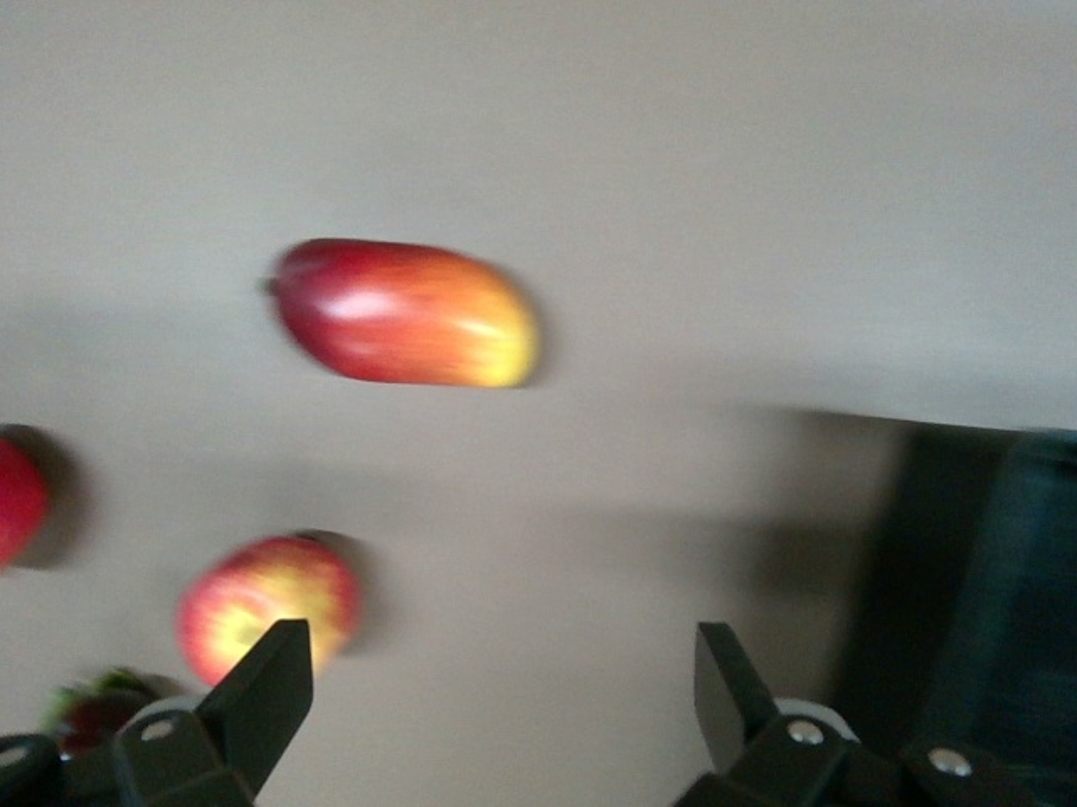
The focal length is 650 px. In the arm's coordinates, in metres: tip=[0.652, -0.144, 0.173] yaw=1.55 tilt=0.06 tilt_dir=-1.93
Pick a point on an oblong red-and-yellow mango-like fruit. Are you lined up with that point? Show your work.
Oblong red-and-yellow mango-like fruit: at (404, 316)
Where the gripper would land: (543, 508)
Error right in the image ≈ -0.055 m
Error up in the image ≈ 0.095 m
Image right, in the arm's axes = (cos(yaw), sin(yaw)) = (cos(1.55), sin(1.55)) = (0.021, 1.000)
Image up, in the arm's axes = (-sin(yaw), cos(yaw)) = (-1.000, 0.021)
Move = error right × image right + error up × image up = -0.055 × (0.021, 1.000) + 0.095 × (-1.000, 0.021) = (-0.096, -0.053) m
Target = tip + move = (0.652, -0.144) + (-0.096, -0.053) = (0.556, -0.197) m
Distance to move = √((-0.096)² + (-0.053)²) = 0.110 m
Lined up (within 0.02 m)? 0.110 ≥ 0.02, so no
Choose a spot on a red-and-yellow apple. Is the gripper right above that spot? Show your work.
Red-and-yellow apple: at (270, 606)
Where the gripper would land: (543, 508)
Error right in the image ≈ -0.120 m
Error up in the image ≈ -0.033 m
Image right, in the arm's axes = (cos(yaw), sin(yaw)) = (cos(1.55), sin(1.55)) = (0.021, 1.000)
Image up, in the arm's axes = (-sin(yaw), cos(yaw)) = (-1.000, 0.021)
Move = error right × image right + error up × image up = -0.120 × (0.021, 1.000) + (-0.033) × (-1.000, 0.021) = (0.030, -0.121) m
Target = tip + move = (0.652, -0.144) + (0.030, -0.121) = (0.682, -0.265) m
Distance to move = √(0.030² + (-0.121)²) = 0.125 m
Lined up (within 0.02 m)? 0.125 ≥ 0.02, so no
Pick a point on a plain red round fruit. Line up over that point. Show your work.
Plain red round fruit: at (14, 496)
Where the gripper would land: (543, 508)
Error right in the image ≈ -0.259 m
Error up in the image ≈ 0.013 m
Image right, in the arm's axes = (cos(yaw), sin(yaw)) = (cos(1.55), sin(1.55)) = (0.021, 1.000)
Image up, in the arm's axes = (-sin(yaw), cos(yaw)) = (-1.000, 0.021)
Move = error right × image right + error up × image up = -0.259 × (0.021, 1.000) + 0.013 × (-1.000, 0.021) = (-0.018, -0.259) m
Target = tip + move = (0.652, -0.144) + (-0.018, -0.259) = (0.634, -0.403) m
Distance to move = √((-0.018)² + (-0.259)²) = 0.260 m
Already lined up (within 0.02 m)? 0.260 ≥ 0.02, so no
